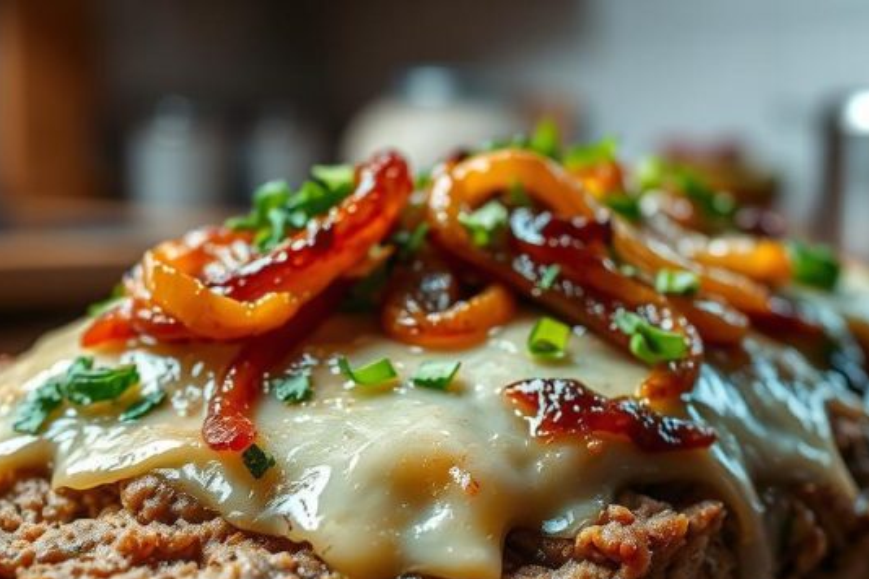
[request] Camera distance of the chopped parsley @ 293,205?
[reply] Looks like 39.3 cm.
[request] Please give distance of the caramelized onion @ 254,282 from the meatloaf @ 453,483.
[reply] Around 5.4 cm.
